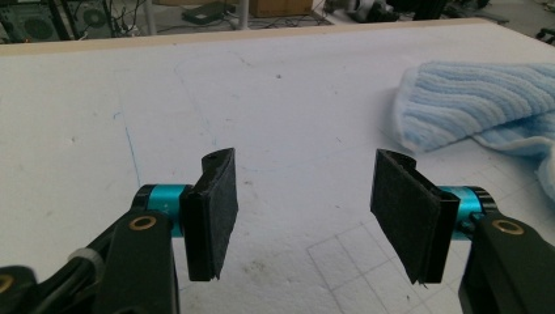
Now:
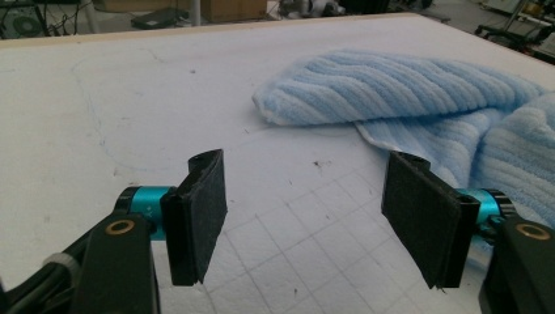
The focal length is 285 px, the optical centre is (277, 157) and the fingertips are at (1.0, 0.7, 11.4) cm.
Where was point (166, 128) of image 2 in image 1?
[266, 132]
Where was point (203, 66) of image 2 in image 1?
[287, 71]
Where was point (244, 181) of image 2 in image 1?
[345, 188]
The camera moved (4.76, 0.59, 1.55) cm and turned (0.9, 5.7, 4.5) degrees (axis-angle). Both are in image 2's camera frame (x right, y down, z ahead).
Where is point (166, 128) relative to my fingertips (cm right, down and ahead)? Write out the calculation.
In image 1: (266, 132)
Lens distortion: small
With the camera's turn undone = (266, 132) rotated by (-0.9, -5.7, -4.5) degrees = (236, 138)
Disparity in x = 236 - 166 = 70 px
Pixels from centre = 236 - 277 = -41 px
Depth = (focal length * move right - pixels from centre * move ahead) / disparity = (285 * 4.76 - (-41) * 1.55) / 70 = (1356.6 - (-63.55)) / 70 = 1420.15 / 70 = 20.3 cm
Right of the camera = (x - centre x) * depth / focal length = (166 - 277) * 20.3 / 285 = -7.9 cm
Down from the camera = (y - centre y) * depth / focal length = (128 - 157) * 20.3 / 285 = -2.1 cm
Offset = (right, down, depth) - fingertips = (-7.9, -2.1, 20.3) - (1.0, 0.7, 11.4) = (-8.9, -2.8, 8.9) cm
Is that point where the fingertips would close? no
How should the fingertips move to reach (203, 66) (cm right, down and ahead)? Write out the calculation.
In image 1: (287, 71)
Lens distortion: small
With the camera's turn undone = (287, 71) rotated by (-0.9, -5.7, -4.5) degrees = (252, 76)
Disparity in x = 252 - 203 = 49 px
Pixels from centre = 252 - 277 = -25 px
Depth = (focal length * move right - pixels from centre * move ahead) / disparity = (285 * 4.76 - (-25) * 1.55) / 49 = (1356.6 - (-38.75)) / 49 = 1395.35 / 49 = 28.5 cm
Right of the camera = (x - centre x) * depth / focal length = (203 - 277) * 28.5 / 285 = -7.4 cm
Down from the camera = (y - centre y) * depth / focal length = (66 - 157) * 28.5 / 285 = -9.1 cm
Offset = (right, down, depth) - fingertips = (-7.4, -9.1, 28.5) - (1.0, 0.7, 11.4) = (-8.4, -9.8, 17.1) cm
Is that point where the fingertips would close? no
